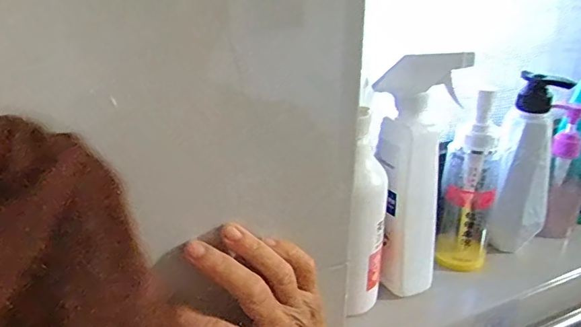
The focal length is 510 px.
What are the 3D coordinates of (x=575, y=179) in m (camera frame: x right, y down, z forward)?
(0.353, 0.020, 0.626)

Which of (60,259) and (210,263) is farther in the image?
(210,263)

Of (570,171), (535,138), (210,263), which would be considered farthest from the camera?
(570,171)

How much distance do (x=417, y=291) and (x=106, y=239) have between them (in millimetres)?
359

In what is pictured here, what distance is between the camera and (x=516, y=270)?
1.865 ft

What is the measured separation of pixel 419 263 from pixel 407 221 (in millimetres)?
52

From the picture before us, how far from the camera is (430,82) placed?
461 millimetres

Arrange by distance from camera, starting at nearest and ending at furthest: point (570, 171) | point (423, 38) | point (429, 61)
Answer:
point (429, 61)
point (570, 171)
point (423, 38)

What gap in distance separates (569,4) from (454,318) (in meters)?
0.419

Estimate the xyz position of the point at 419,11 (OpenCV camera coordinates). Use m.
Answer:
(0.153, -0.179, 0.596)

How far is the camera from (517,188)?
55.4 centimetres

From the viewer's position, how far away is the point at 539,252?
0.596 m

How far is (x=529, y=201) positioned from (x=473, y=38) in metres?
0.245

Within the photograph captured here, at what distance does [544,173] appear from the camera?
549 mm

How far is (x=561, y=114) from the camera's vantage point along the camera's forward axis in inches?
24.38

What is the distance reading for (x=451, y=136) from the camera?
57.4cm

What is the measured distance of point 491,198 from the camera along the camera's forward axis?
1.747 ft

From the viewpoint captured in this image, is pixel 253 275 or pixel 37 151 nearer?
pixel 37 151

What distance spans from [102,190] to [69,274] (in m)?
0.046

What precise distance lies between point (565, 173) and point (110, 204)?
55.9 centimetres

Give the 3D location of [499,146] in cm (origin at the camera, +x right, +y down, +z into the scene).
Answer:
(21.9, -1.8, 52.9)

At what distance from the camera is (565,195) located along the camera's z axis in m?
0.640

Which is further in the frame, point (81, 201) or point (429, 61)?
point (429, 61)
